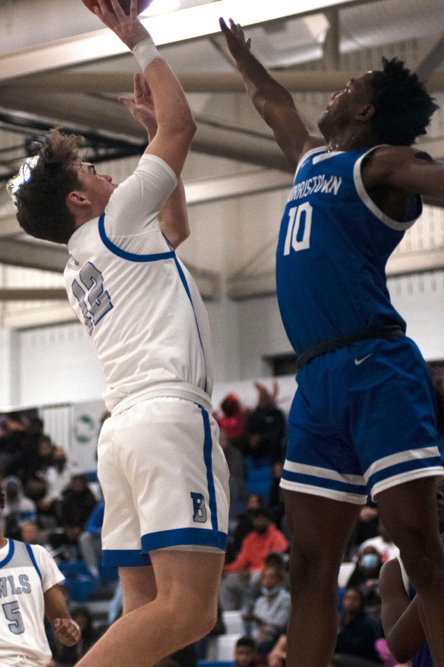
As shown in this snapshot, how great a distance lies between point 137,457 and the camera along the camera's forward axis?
550cm

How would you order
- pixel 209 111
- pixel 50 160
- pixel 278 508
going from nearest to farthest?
pixel 50 160, pixel 278 508, pixel 209 111

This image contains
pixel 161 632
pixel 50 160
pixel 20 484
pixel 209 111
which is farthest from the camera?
pixel 209 111

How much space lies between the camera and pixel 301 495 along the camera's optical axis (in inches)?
229

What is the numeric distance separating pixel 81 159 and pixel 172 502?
1.61 meters

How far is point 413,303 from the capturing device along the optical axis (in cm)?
2987

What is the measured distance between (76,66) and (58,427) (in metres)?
15.3

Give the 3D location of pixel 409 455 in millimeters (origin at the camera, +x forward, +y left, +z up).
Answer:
(5392, -602, -392)

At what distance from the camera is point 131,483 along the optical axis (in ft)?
18.3

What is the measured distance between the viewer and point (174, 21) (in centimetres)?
1272

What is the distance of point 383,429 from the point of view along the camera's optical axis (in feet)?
17.9

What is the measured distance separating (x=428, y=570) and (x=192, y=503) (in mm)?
780

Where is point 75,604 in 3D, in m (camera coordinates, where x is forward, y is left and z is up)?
(22.60, 1.97, -3.65)

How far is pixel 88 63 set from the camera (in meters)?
13.6

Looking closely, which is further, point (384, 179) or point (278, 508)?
point (278, 508)

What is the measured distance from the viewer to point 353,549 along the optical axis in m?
20.5

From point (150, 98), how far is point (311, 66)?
72.8 ft

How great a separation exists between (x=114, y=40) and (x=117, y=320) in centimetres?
751

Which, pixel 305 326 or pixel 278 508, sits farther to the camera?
pixel 278 508

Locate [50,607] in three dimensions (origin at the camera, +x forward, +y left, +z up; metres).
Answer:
(9.66, 0.99, -1.57)

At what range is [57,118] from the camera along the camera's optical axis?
15980 mm

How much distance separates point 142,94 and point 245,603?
533 inches

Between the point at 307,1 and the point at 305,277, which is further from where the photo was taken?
the point at 307,1
